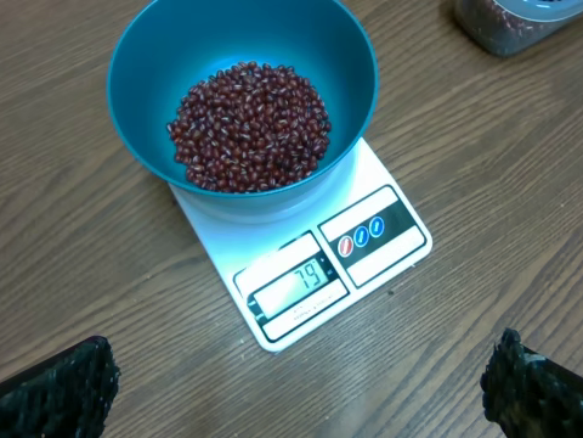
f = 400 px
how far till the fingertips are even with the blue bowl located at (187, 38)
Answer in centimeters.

24.7

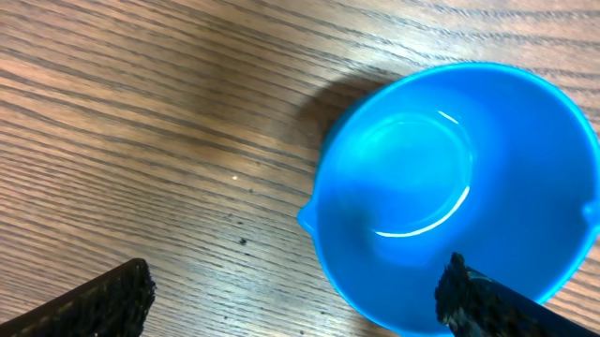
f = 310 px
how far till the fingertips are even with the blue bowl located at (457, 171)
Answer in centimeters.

4.9

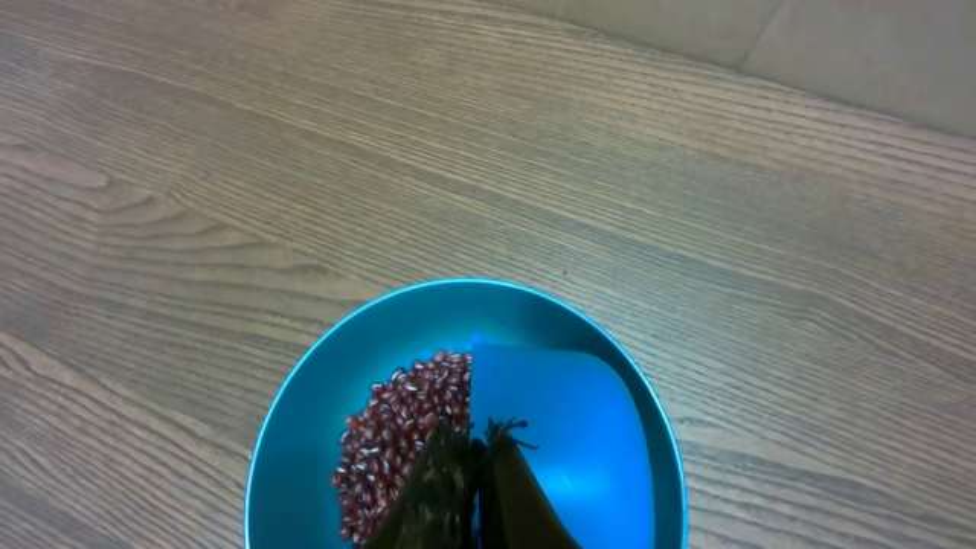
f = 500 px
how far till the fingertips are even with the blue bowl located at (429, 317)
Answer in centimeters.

13.3

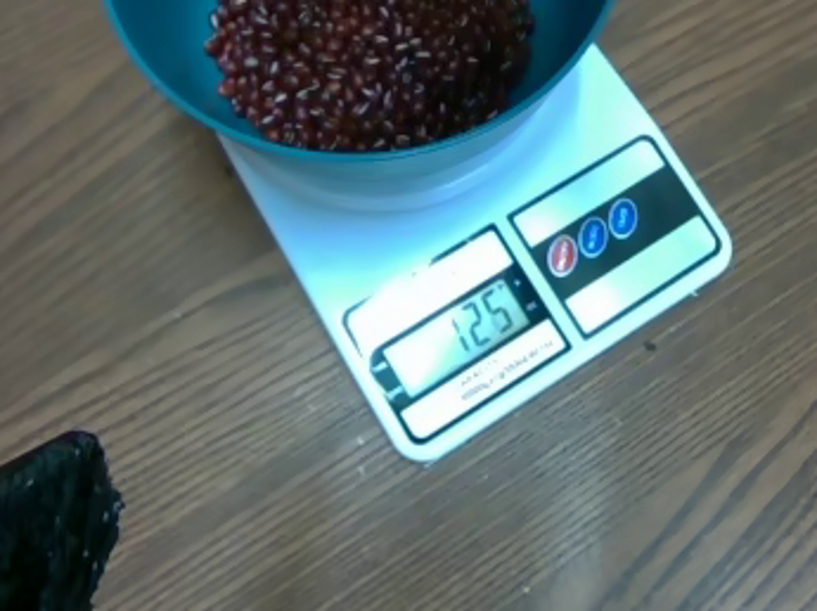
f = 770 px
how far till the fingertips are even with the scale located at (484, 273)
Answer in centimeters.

18.2

